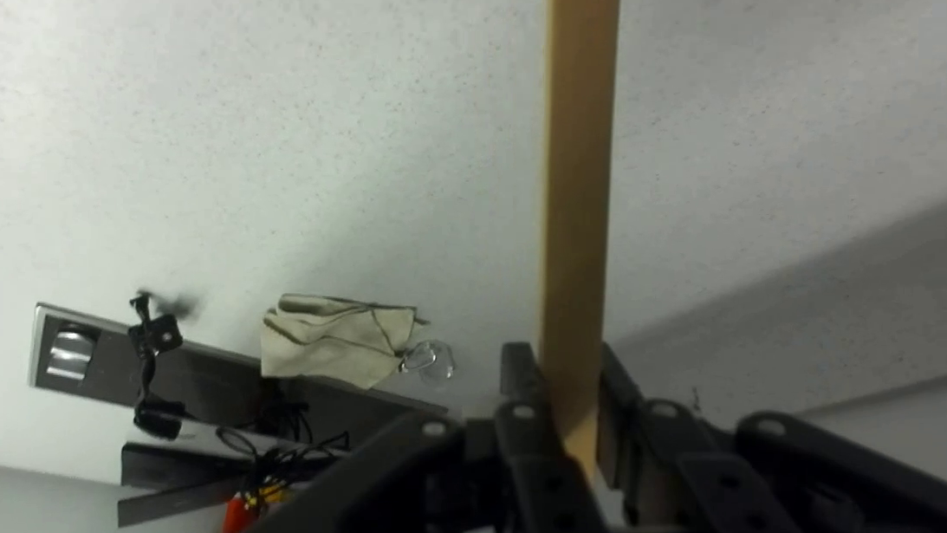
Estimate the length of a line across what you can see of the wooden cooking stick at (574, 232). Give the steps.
True size ≈ 1.3 cm
Endpoints: (543, 231), (607, 234)
Size in pixels = √((607 - 543)² + (234 - 231)²) = 64 px
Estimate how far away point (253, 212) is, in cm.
48.5
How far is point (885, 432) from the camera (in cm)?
45.8
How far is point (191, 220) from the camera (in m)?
0.499
